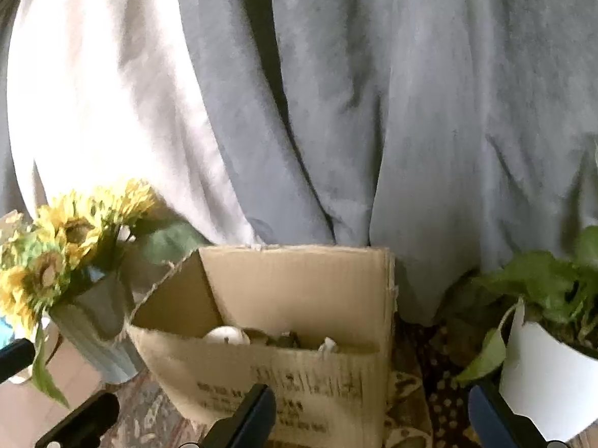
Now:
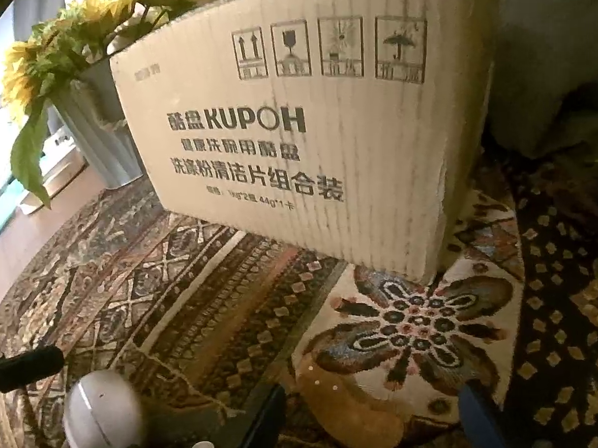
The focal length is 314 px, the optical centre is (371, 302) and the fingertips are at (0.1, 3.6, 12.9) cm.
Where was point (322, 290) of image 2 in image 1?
out of view
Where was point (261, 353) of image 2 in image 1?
out of view
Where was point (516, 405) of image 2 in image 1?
out of view
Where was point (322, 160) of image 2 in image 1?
[313, 419]
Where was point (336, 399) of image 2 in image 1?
out of view
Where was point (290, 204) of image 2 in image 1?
[294, 431]
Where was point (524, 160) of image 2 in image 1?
[425, 330]
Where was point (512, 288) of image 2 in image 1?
[425, 440]
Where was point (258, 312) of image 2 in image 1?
out of view
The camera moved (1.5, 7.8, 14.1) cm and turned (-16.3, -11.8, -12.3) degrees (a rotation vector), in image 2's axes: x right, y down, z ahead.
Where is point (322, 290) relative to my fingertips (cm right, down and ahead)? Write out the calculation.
Match in image 1: out of view, so can't triangulate
Depth ≈ 16.7 cm
Right of the camera = (x − centre x) × depth ÷ focal length = (322 − 371) × 16.7 ÷ 314 = -2.6 cm
Down from the camera = (y − centre y) × depth ÷ focal length = (290 − 302) × 16.7 ÷ 314 = -0.6 cm
From the fingertips = (right, down, depth) − fingertips = (-2.6, -0.6, 16.7) − (0.1, 3.6, 12.9) = (-2.7, -4.2, 3.8) cm
If I closed now, would that point be between the fingertips? no
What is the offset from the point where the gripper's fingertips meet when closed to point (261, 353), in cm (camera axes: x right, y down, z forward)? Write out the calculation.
Match in image 1: out of view, so can't triangulate
Depth ≈ 14.3 cm
Right of the camera ≈ -5.3 cm
Down from the camera ≈ 2.5 cm
From the fingertips = (right, down, depth) − fingertips = (-5.3, 2.5, 14.3) − (0.1, 3.6, 12.9) = (-5.4, -1.1, 1.4) cm
If I closed now, would that point be between the fingertips? no
